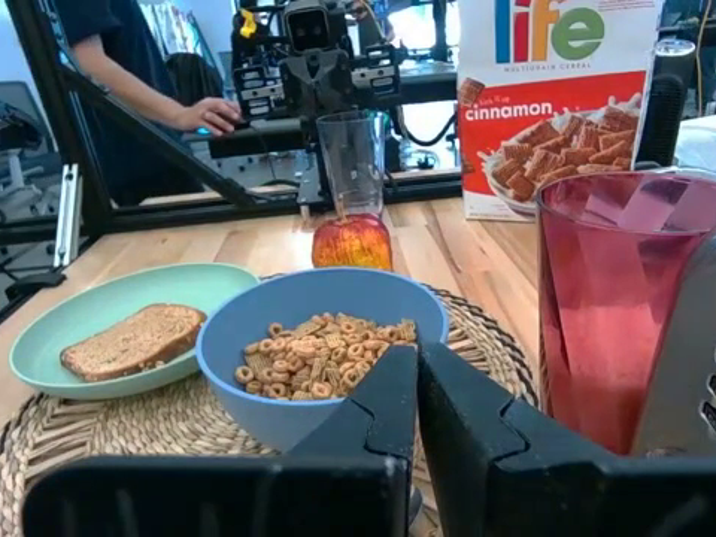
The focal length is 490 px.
Pixel (x=303, y=106) further away than pixel (x=218, y=179)? Return a boolean.
Answer: False
Pixel (x=214, y=175) vs pixel (x=436, y=445): how much deeper into the scene is the first in mm? Roughly is fine.
Answer: 630
Using depth, how far is pixel (x=643, y=197) from pixel (x=436, y=445) in mm? Roughly is fine.
Answer: 221
Estimate the distance that separates pixel (x=218, y=179) and pixel (x=303, y=106). In mm, please. Roughly is fine.
Answer: 252
What's the distance to pixel (x=488, y=475) from the camera position in mm? Roughly is fine.
Answer: 61
Tell me how far into the scene pixel (x=442, y=194) sits, measured from the camera. In mm, please. Roughly is fine.
Answer: 745
